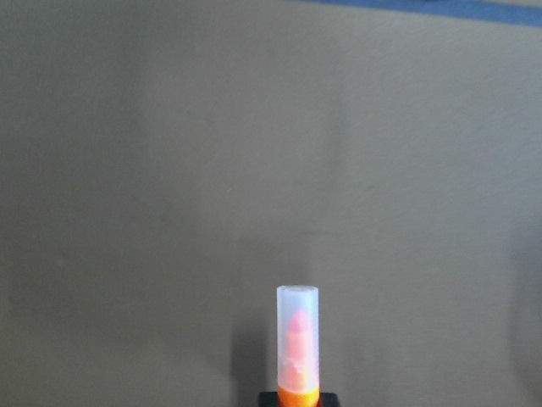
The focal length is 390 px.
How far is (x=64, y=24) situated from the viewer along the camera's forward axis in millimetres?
186

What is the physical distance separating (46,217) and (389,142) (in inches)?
6.46

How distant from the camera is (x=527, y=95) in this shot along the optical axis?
0.193 m

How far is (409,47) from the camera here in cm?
19.2

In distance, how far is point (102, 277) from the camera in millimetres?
180

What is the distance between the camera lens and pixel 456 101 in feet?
0.628

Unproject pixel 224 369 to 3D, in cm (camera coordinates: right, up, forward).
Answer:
(-2.1, -7.5, 18.0)

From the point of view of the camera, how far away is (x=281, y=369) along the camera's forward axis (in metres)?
0.146

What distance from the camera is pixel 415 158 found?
189 mm

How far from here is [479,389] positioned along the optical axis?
0.605 ft

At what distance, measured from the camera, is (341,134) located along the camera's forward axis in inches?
7.42

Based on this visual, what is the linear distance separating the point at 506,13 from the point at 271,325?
191mm

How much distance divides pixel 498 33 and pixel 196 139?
0.157 metres

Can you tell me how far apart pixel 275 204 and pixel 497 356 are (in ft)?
0.417

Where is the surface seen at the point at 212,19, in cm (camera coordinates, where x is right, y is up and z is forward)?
(-2.8, 8.9, 18.9)

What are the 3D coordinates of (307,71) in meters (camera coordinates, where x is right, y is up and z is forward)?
(0.017, 0.064, 0.189)

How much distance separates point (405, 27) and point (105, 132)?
15.3 cm

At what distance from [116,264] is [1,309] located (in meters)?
0.055
